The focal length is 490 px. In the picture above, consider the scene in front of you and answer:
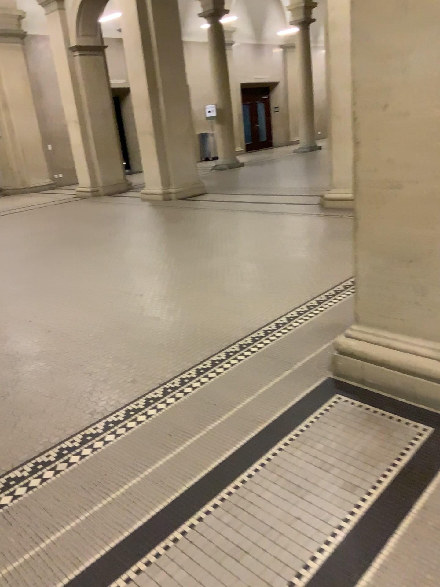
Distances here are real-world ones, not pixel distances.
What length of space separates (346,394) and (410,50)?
1561 mm

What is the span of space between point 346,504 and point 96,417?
4.22ft

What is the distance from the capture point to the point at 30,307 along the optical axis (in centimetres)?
413

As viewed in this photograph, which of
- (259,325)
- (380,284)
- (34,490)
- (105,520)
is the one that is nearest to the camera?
(105,520)

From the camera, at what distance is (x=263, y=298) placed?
12.4ft

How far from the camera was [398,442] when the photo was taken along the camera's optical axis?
2.04 meters

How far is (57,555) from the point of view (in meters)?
1.66

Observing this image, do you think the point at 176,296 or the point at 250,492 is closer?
the point at 250,492

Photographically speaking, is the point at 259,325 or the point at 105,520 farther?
the point at 259,325

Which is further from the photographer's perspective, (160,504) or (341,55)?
(341,55)

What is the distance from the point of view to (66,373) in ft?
9.61

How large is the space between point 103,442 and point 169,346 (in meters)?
1.00

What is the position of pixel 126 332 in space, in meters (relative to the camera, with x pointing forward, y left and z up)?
(3.44, 0.66, -0.32)

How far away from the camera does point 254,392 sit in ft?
8.30

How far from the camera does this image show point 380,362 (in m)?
2.38

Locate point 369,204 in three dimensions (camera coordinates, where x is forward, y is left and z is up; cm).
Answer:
(225, -70, 38)

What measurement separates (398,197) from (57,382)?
210 cm

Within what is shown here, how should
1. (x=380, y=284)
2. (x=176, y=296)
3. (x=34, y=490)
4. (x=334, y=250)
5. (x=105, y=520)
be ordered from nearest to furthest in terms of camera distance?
(x=105, y=520)
(x=34, y=490)
(x=380, y=284)
(x=176, y=296)
(x=334, y=250)

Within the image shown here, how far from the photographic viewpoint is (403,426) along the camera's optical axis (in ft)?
7.02

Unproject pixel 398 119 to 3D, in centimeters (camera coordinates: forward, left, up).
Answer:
(204, -76, 70)

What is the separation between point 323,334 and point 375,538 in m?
1.61

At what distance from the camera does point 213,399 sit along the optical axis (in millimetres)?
2504

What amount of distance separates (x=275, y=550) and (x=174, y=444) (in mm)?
710
